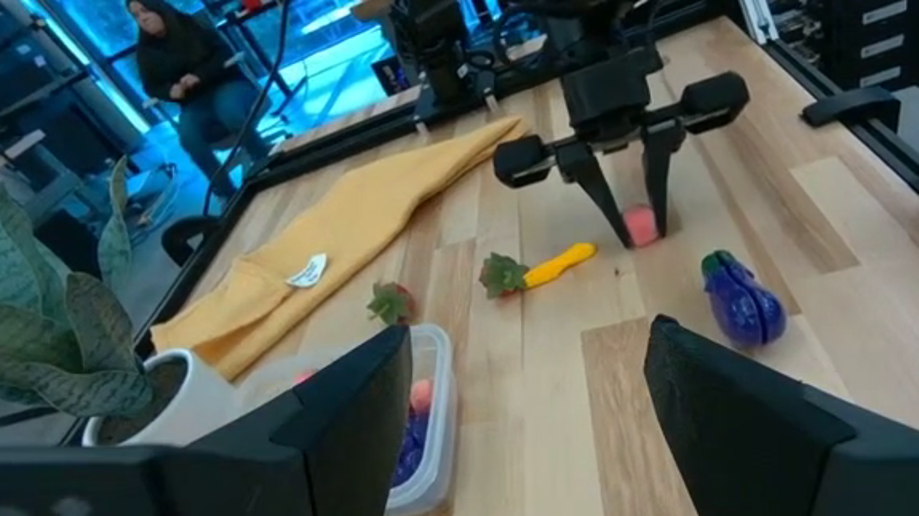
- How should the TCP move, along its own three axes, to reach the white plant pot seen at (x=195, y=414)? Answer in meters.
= left 0.218, down 0.184, forward 0.218
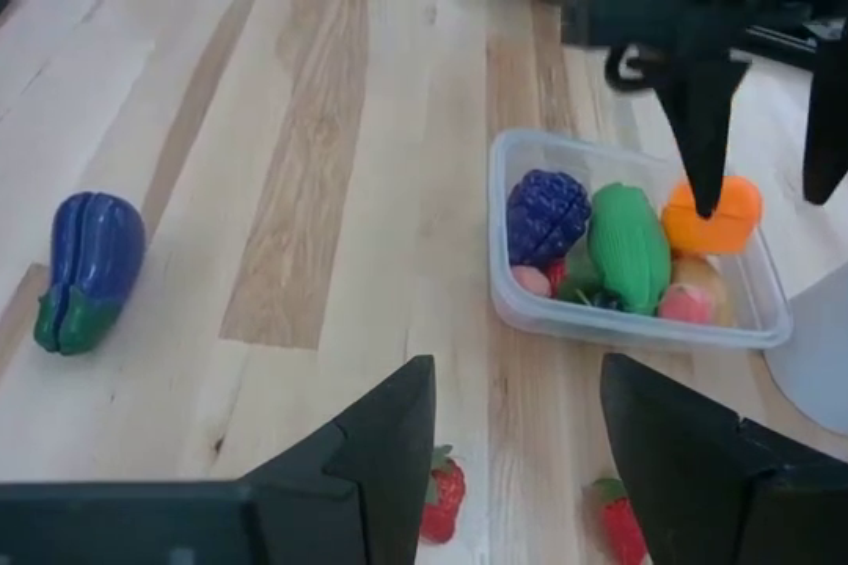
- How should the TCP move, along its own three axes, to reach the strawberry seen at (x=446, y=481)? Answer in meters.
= left 0.021, down 0.091, forward 0.070
